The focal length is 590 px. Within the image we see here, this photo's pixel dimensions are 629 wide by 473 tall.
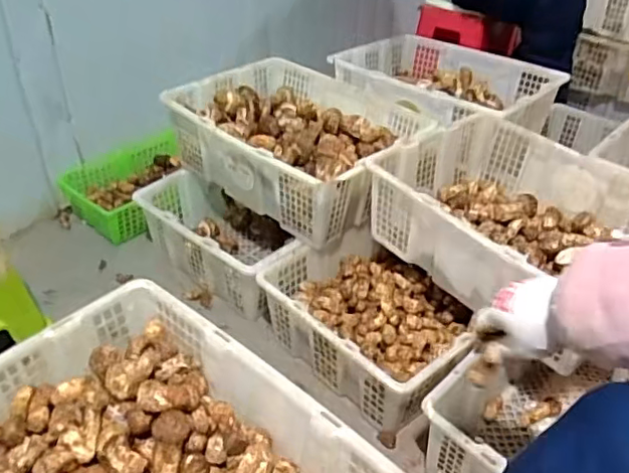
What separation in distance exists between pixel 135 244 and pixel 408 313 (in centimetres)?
64.9

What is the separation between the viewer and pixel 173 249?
4.224ft

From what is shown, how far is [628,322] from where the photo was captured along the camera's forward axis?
45.0 centimetres

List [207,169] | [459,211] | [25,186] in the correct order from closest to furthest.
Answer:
1. [459,211]
2. [207,169]
3. [25,186]

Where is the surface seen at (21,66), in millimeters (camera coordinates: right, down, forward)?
(-622, -360, 1260)

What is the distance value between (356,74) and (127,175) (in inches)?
24.66

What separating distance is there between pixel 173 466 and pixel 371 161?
61.0cm

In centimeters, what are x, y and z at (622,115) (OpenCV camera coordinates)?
(88.4, -34.8, 170.3)

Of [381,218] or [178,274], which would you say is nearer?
[381,218]

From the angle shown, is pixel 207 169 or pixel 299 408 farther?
pixel 207 169

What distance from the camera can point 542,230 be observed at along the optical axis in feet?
3.595

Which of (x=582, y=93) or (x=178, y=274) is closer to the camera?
(x=178, y=274)

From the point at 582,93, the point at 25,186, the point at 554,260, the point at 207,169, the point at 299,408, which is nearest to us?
the point at 299,408

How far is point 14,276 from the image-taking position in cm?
105.8

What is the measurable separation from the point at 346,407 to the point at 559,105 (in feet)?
3.651

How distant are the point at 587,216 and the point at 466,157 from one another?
0.307 meters

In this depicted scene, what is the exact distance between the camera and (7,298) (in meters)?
1.058

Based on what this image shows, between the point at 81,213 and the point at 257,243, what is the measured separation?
435 millimetres

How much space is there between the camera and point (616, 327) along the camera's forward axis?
461 mm

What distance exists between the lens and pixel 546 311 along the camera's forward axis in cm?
52.3

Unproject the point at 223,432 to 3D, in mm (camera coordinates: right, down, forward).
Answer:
(-101, 217, 659)

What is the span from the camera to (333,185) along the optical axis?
3.352 ft

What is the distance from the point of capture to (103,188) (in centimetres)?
148.7
